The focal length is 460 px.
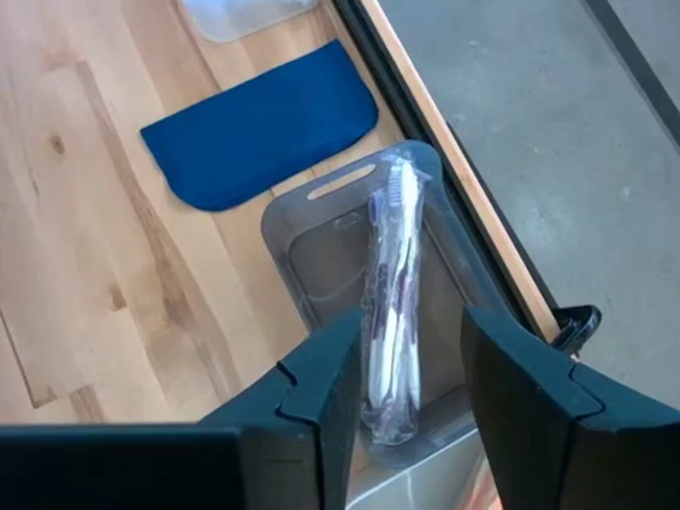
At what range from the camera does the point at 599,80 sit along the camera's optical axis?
1.38 metres

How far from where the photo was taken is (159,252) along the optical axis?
39.2 centimetres

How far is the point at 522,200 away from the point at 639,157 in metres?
0.42

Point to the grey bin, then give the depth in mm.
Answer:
(353, 255), 389 mm

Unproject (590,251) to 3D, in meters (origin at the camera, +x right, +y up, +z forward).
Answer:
(0.710, 0.010, 1.255)

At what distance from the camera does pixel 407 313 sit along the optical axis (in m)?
0.33

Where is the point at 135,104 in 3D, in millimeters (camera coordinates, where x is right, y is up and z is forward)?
(-179, 133, 418)

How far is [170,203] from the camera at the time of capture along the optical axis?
0.40 metres

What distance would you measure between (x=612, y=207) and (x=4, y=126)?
139.2 cm

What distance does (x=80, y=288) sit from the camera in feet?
1.26

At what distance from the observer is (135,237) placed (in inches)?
15.52

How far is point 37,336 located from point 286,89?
11.28 inches

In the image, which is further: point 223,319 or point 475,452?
point 223,319

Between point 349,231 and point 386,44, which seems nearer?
point 349,231

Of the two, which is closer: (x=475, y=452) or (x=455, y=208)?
(x=475, y=452)

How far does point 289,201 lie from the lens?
1.090ft

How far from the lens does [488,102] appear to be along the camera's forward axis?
1344mm

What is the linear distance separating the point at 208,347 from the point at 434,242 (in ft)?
0.66
